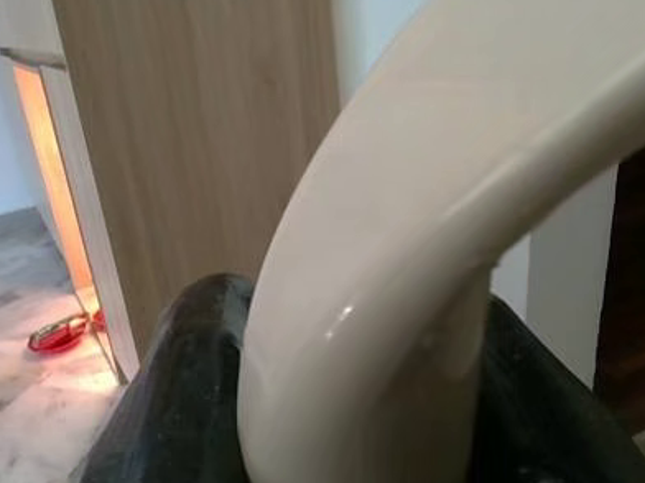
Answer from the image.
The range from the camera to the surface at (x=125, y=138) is 99.9 centimetres.
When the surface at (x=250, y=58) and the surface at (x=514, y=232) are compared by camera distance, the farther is the surface at (x=250, y=58).
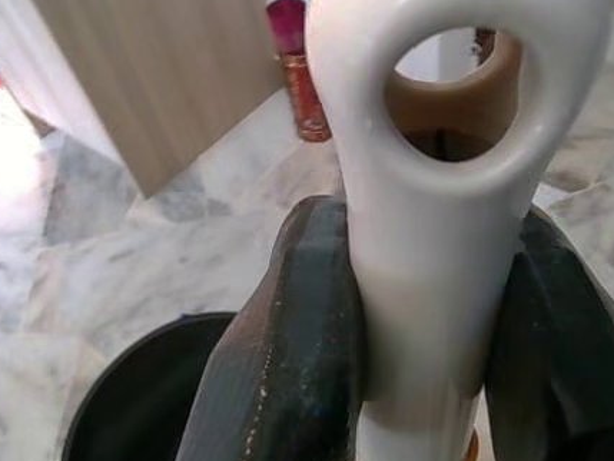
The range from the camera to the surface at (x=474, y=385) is 8.4 centimetres.
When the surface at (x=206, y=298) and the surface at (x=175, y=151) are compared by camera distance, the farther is the surface at (x=175, y=151).
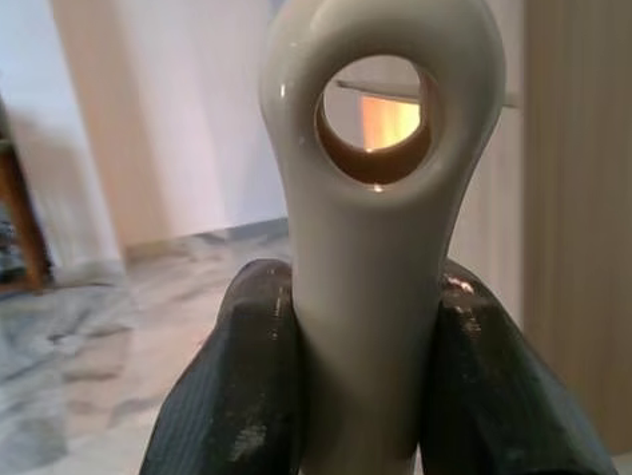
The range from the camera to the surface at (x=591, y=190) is 91.1 centimetres.
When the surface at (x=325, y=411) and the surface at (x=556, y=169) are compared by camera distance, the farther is the surface at (x=556, y=169).
